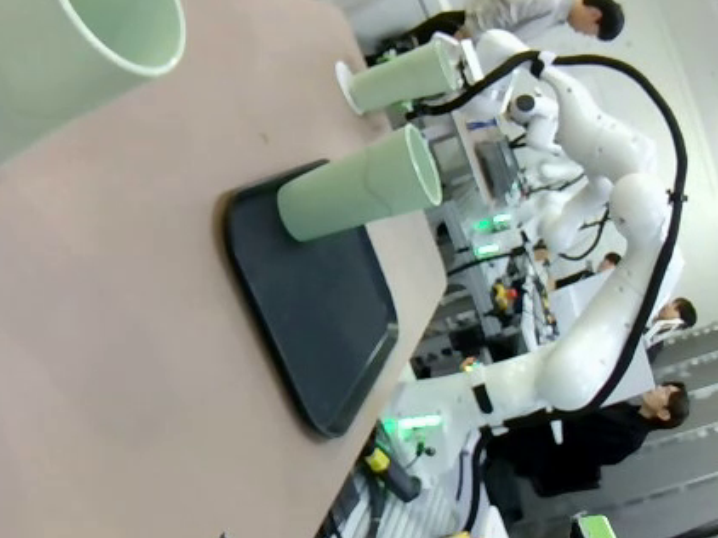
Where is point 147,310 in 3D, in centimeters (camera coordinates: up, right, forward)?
(-2.8, -15.2, 42.8)

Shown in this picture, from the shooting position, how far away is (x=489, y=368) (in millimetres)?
1119

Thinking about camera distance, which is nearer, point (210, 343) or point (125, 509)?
point (125, 509)

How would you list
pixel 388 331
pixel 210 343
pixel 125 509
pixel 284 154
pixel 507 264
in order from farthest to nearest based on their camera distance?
1. pixel 507 264
2. pixel 388 331
3. pixel 284 154
4. pixel 210 343
5. pixel 125 509

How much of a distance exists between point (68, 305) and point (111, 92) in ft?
0.568

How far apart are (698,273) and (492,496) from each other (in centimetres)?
340.4

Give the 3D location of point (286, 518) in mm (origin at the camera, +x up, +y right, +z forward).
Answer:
(-211, -62, 496)

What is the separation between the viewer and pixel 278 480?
0.505m

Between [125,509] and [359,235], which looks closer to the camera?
[125,509]

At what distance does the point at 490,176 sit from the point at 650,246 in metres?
1.582

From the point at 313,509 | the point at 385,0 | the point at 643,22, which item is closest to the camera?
the point at 313,509

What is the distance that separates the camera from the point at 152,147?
1.603 ft

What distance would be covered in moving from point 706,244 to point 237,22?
16.463 ft

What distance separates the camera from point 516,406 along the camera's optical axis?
42.63 inches

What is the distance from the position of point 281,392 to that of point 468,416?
629mm

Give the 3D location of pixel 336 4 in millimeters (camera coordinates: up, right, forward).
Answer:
(1832, -162, 4029)

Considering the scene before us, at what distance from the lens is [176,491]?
1.288 feet

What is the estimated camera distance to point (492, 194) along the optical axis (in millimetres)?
2542

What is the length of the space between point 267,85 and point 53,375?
19.82 inches

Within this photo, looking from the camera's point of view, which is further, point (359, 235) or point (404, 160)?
point (359, 235)

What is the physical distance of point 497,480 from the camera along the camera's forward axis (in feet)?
8.569

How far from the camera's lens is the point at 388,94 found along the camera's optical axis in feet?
3.354

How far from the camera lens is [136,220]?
44.5cm
